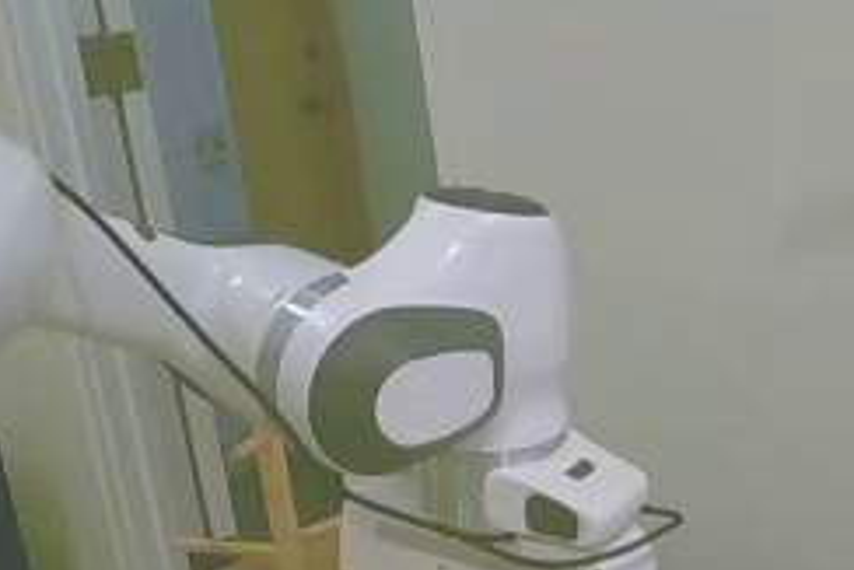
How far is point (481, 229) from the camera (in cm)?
68.7
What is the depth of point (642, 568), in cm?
74.5
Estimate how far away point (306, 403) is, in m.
0.642
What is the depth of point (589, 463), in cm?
75.7
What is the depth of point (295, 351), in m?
0.651
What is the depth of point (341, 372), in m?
0.637
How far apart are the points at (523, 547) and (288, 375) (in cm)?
17.2
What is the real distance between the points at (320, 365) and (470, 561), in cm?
19.4
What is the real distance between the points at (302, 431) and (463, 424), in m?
0.079
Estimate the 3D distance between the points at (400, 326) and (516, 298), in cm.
7.5
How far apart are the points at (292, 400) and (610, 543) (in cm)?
19.3
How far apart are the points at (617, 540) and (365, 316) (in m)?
0.194
